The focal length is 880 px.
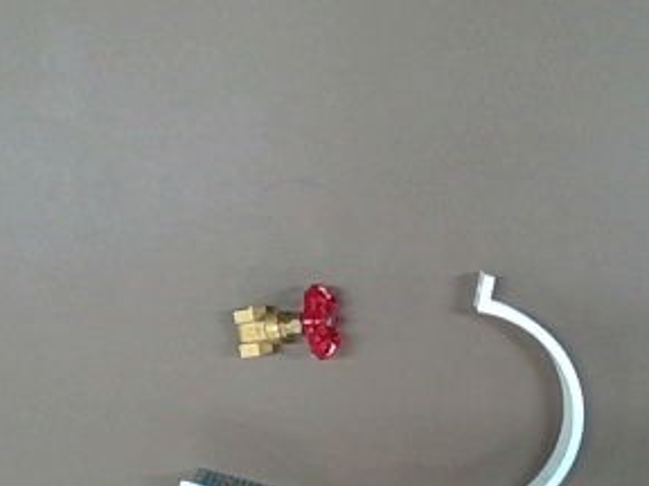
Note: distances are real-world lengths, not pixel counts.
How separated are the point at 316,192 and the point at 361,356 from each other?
0.121m

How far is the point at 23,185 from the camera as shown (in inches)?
24.76

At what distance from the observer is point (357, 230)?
624 mm

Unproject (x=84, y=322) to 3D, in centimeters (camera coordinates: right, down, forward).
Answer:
(-17.6, 5.9, 63.0)

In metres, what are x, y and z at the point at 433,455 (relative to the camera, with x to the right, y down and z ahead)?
(0.079, 0.155, 0.626)

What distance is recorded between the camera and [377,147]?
623 mm

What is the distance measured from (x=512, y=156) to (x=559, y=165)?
0.033m

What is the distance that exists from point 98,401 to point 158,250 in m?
0.121

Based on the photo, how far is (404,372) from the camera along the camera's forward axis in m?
0.625

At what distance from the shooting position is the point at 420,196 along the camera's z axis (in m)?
0.623

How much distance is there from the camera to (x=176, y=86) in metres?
0.625

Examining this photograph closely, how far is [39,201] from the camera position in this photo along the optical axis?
2.063ft

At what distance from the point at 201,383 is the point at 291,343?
73 mm

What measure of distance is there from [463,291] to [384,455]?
0.132 meters

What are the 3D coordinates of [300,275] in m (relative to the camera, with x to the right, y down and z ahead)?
(-0.018, 0.024, 0.626)

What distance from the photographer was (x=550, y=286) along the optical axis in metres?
0.622

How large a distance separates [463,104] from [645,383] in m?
0.235

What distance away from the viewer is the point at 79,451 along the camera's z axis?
2.075 ft
